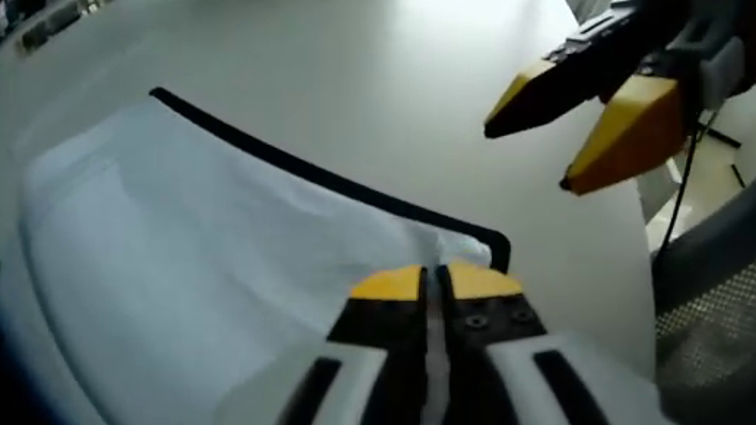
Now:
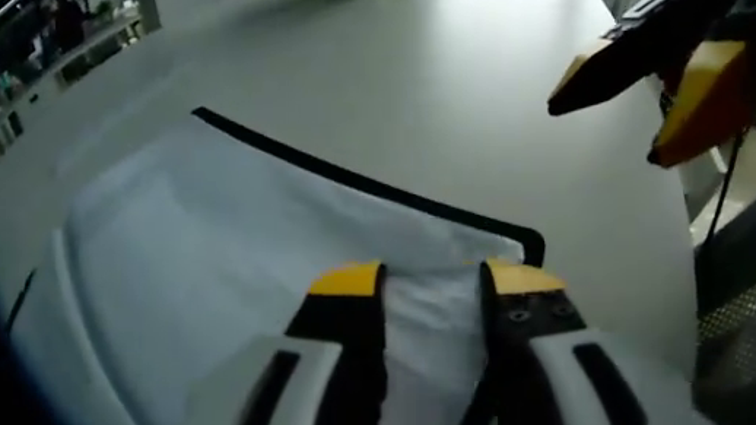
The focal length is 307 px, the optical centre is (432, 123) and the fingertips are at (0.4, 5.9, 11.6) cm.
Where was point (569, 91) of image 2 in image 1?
[507, 114]
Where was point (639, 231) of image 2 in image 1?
[595, 235]
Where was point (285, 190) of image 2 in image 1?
[240, 181]
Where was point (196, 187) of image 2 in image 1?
[154, 174]
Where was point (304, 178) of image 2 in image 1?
[260, 169]
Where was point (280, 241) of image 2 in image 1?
[240, 234]
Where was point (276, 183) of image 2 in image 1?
[231, 173]
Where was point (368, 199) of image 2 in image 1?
[325, 194]
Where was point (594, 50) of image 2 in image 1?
[536, 72]
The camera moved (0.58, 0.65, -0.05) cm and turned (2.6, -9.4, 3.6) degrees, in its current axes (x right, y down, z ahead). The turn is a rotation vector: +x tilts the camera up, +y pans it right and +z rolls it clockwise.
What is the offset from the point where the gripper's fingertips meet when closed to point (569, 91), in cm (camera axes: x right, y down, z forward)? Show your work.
Match in image 1: (507, 114)
Lens distortion: too large to triangulate
Depth ≈ 13.1 cm
Right of the camera ≈ 6.3 cm
Down from the camera ≈ -1.5 cm
From the fingertips = (right, down, depth) − fingertips = (6.3, -1.5, 13.1) − (0.4, 5.9, 11.6) = (5.9, -7.4, 1.5) cm
Between the fingers? no
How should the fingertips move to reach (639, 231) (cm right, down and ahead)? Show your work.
Match in image 1: (595, 235)
Lens distortion: too large to triangulate
Depth ≈ 13.7 cm
Right of the camera ≈ 11.7 cm
Down from the camera ≈ 6.1 cm
From the fingertips = (right, down, depth) − fingertips = (11.7, 6.1, 13.7) − (0.4, 5.9, 11.6) = (11.3, 0.2, 2.1) cm
Between the fingers? no
